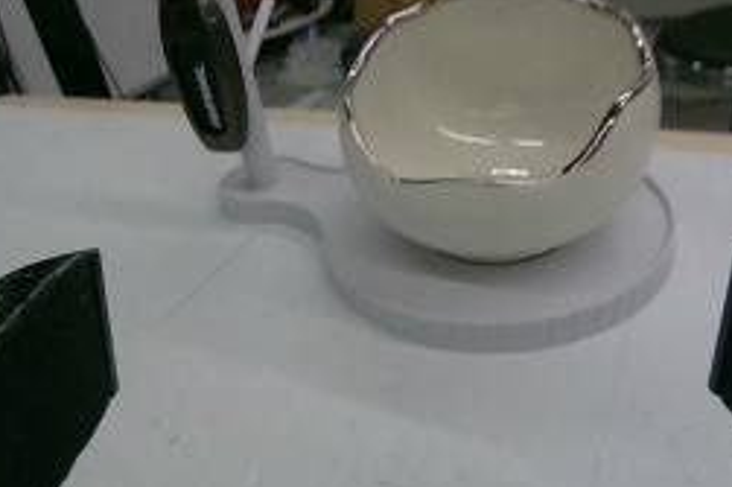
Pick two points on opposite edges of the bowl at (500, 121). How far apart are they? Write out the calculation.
Actual span ≈ 12.3 cm
Edges: (342, 118), (657, 118)
Span in pixels = 657 − 342 = 315 px
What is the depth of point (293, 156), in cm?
44.4
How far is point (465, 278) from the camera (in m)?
0.28
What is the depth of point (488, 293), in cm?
27.0
